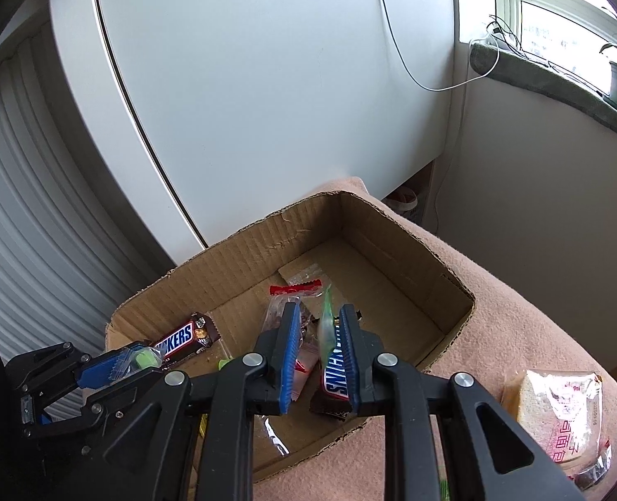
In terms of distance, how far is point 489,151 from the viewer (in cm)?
46.9

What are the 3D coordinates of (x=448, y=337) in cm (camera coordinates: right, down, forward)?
(9.5, 6.1, 14.8)

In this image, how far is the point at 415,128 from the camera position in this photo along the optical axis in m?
0.439

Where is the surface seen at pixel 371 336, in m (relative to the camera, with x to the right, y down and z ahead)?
(0.024, 0.034, 0.092)

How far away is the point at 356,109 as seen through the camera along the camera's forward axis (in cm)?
31.6

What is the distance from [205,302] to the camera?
0.226 meters

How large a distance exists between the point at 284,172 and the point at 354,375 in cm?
27.1

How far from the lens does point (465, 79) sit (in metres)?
0.399

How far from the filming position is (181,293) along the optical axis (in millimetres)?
208

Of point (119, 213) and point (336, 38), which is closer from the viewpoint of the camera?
point (336, 38)

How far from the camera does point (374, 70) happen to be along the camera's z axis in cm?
29.0

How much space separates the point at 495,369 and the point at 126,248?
48.9 cm

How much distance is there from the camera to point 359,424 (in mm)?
108

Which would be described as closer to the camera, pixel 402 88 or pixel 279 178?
pixel 279 178

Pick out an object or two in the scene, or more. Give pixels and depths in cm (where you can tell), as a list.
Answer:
- wrapped sandwich [558, 407]
- open cardboard box [249, 250]: 22.6 cm
- thin green packet [326, 324]

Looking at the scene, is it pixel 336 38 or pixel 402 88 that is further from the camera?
pixel 402 88

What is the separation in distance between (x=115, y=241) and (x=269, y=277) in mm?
266

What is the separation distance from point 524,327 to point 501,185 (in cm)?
48.9
